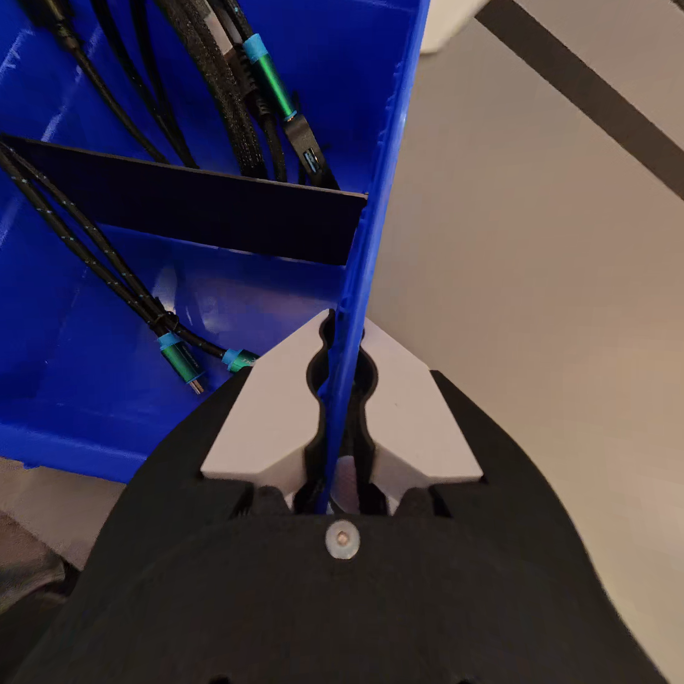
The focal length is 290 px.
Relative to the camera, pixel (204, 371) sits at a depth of 18.8 centimetres.
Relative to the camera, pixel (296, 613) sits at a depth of 4.1 centimetres.
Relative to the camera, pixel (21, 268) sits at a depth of 16.8 centimetres.
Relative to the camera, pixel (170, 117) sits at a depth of 18.3 centimetres.
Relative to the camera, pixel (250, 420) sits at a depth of 7.6 centimetres.
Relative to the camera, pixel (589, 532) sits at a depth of 24.2 centimetres.
